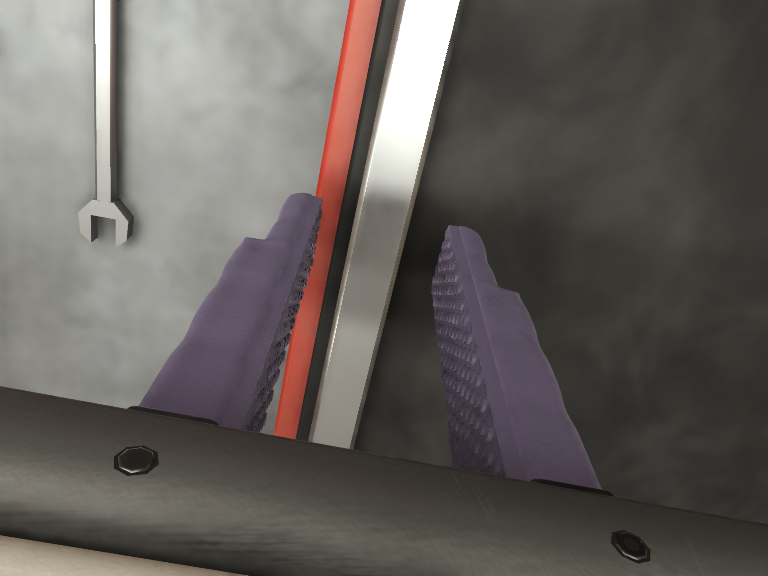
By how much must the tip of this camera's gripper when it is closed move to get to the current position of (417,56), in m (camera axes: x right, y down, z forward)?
(0.012, -0.057, -0.015)

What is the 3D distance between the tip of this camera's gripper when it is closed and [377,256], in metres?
0.014

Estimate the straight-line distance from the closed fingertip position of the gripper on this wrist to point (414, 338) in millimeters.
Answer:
52

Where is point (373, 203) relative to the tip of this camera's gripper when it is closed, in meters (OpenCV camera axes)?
(-0.002, -0.014, 0.005)

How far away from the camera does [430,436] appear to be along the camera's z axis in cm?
26.5

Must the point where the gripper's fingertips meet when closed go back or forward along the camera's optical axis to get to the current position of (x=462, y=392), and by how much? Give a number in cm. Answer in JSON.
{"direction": "back", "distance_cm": 7.2}

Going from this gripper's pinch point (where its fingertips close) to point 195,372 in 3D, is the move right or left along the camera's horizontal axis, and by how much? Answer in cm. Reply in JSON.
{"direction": "left", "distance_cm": 3.0}

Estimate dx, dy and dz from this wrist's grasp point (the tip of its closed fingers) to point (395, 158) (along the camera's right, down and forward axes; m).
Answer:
(0.006, -0.028, -0.001)

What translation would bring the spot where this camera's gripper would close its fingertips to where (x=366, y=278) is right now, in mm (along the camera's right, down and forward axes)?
(-5, 11, 18)

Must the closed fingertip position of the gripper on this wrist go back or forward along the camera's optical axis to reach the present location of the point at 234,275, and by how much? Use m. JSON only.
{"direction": "back", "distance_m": 0.069}

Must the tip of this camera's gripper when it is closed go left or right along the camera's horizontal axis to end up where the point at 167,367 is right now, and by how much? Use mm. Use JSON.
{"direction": "left", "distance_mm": 34}

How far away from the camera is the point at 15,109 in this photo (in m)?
0.312

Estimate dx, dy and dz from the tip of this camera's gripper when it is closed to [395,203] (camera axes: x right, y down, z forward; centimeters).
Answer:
(0.6, -1.4, 0.5)

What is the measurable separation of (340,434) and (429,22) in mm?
159

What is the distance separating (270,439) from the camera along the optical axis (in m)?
0.078

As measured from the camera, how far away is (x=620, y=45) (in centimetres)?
19.7

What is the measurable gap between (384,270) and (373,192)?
29mm

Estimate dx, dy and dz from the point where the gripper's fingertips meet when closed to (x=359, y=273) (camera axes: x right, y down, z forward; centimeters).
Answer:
(-0.7, 0.9, 1.7)

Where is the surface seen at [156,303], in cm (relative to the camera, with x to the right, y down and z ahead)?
(-13.1, 0.9, 35.8)
